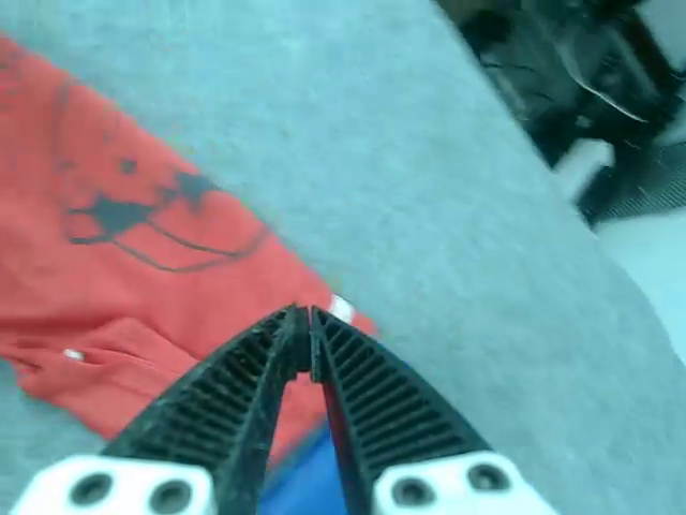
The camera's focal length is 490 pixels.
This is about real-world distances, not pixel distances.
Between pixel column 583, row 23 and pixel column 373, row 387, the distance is 144.4 cm.
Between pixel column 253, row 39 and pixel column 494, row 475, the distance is 30.6 cm.
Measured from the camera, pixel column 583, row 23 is 124.9 cm away.
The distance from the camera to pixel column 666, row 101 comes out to 122.1 cm.
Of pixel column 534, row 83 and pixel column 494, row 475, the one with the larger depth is pixel column 534, row 83.
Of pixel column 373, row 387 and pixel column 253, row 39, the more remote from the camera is pixel column 253, row 39.
